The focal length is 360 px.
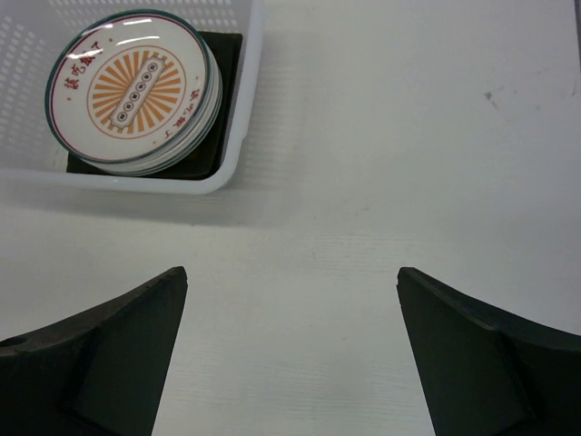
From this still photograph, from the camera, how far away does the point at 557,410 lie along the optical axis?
6.1 centimetres

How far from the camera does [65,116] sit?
1.357ft

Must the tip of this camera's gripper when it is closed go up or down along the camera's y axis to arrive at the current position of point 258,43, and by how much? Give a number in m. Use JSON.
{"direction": "up", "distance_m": 0.210}

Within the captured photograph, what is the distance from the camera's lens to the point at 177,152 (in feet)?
1.28

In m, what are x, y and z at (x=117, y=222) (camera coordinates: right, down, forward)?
(-0.228, 0.003, 0.456)

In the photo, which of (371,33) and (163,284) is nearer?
(163,284)

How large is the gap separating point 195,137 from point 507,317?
36.5 cm

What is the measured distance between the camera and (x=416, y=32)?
17.96 inches

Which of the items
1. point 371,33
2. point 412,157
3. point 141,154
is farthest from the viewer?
point 371,33

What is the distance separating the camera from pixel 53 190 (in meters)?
0.48

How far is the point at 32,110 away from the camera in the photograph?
18.82 inches

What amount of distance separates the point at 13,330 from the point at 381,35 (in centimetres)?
60.2

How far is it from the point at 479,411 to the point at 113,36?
0.52 metres

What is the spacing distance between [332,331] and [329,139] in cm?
22.7

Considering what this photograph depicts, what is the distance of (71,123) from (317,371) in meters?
0.40

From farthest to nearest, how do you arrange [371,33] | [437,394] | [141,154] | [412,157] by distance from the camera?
[371,33], [412,157], [141,154], [437,394]

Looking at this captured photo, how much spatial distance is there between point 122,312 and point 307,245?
0.33m

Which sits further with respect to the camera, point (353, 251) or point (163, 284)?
point (353, 251)

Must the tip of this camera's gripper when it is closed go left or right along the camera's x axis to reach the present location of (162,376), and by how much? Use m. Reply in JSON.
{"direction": "left", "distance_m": 0.044}

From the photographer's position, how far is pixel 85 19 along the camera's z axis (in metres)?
0.47

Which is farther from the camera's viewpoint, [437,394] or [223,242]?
[223,242]

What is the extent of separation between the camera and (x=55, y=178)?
1.194 feet

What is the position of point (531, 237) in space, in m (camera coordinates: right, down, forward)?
(0.259, 0.019, 0.387)

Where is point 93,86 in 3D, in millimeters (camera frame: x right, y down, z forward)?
(-246, -163, 432)

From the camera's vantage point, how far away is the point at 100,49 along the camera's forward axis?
43.8cm

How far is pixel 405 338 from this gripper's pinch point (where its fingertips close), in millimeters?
282

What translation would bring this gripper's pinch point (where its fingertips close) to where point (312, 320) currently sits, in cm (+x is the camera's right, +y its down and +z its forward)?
(2.2, 8.8, 25.0)
